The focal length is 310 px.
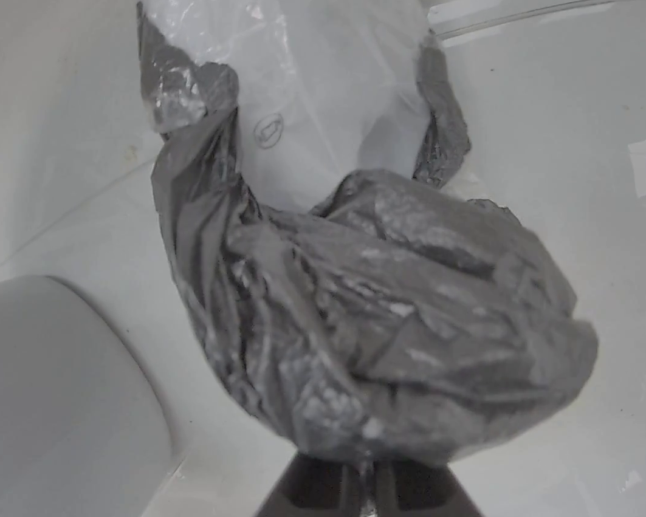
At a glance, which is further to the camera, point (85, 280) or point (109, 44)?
point (85, 280)

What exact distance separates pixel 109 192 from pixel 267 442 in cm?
17.5

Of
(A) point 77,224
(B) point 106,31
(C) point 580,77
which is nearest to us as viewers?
(C) point 580,77

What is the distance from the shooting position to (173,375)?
184 millimetres

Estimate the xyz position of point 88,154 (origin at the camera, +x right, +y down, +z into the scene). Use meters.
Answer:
(-0.136, -0.055, 0.152)

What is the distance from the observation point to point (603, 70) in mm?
85

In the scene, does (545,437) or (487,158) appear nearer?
(487,158)

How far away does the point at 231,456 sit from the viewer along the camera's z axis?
20.0cm

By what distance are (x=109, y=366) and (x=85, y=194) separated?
10.5 centimetres

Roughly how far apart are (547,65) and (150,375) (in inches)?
10.70

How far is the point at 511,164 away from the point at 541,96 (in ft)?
0.103

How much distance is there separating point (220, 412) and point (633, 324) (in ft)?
0.776

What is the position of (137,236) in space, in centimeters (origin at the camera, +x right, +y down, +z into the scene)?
(-10.1, -1.0, 16.0)

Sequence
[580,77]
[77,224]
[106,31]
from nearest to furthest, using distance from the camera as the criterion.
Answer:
[580,77], [106,31], [77,224]

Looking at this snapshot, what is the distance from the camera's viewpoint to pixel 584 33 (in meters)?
0.082

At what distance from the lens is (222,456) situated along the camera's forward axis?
20.2 centimetres

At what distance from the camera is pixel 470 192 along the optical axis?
116 millimetres

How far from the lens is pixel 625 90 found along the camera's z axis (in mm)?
84

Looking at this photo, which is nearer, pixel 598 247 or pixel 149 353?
pixel 598 247

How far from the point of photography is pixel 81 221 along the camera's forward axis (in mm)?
168

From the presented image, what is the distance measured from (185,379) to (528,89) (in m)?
0.233

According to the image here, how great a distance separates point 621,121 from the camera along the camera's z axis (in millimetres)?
89

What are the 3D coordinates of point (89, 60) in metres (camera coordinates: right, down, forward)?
(-0.136, -0.105, 0.135)
